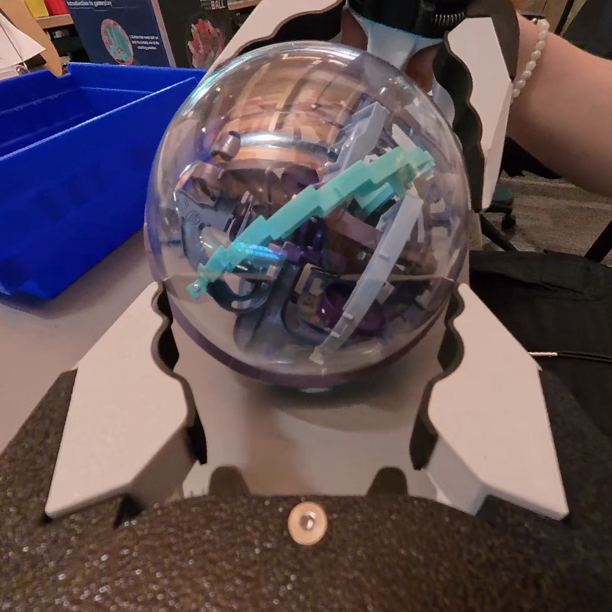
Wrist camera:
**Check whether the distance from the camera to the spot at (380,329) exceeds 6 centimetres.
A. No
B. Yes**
B

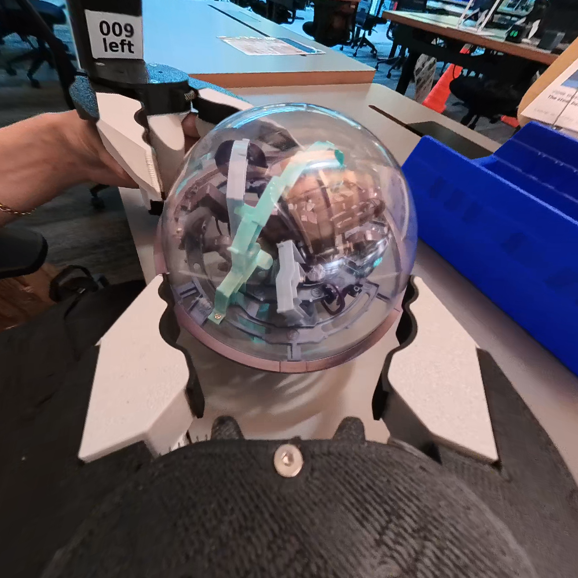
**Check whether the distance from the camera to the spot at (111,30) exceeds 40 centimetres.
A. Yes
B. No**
B

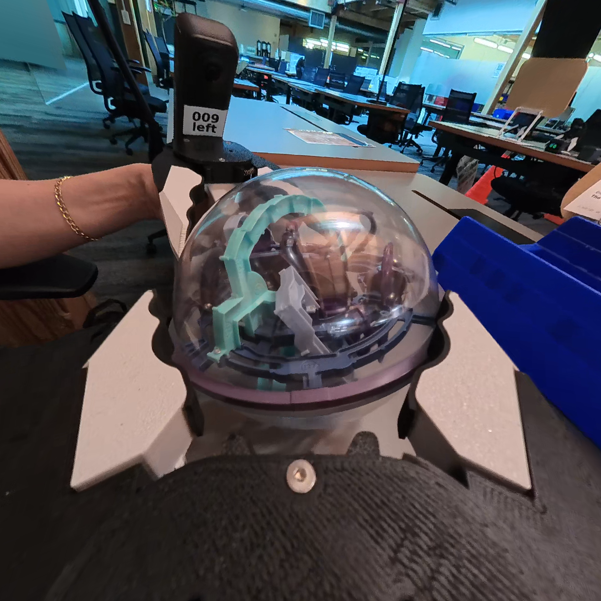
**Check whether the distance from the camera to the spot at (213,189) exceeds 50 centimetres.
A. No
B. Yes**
A

